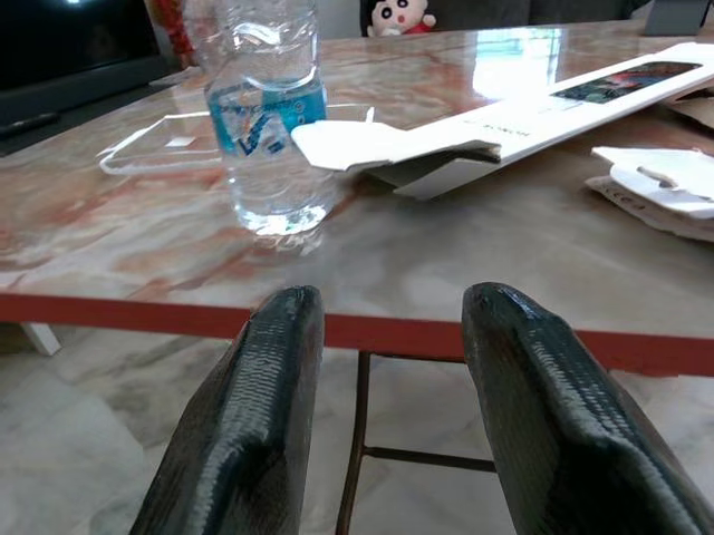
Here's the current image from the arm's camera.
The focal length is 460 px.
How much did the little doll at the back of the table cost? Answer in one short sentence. I can't tell its price from the photo.
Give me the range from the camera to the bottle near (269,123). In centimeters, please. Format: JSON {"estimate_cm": 19.4}
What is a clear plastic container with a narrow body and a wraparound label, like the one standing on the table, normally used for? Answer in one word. Drinking
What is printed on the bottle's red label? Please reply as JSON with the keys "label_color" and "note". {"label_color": "blue", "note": "The label on the bottle is blue, not red, and has dark blue lettering on it."}
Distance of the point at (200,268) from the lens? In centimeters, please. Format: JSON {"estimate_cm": 20.8}
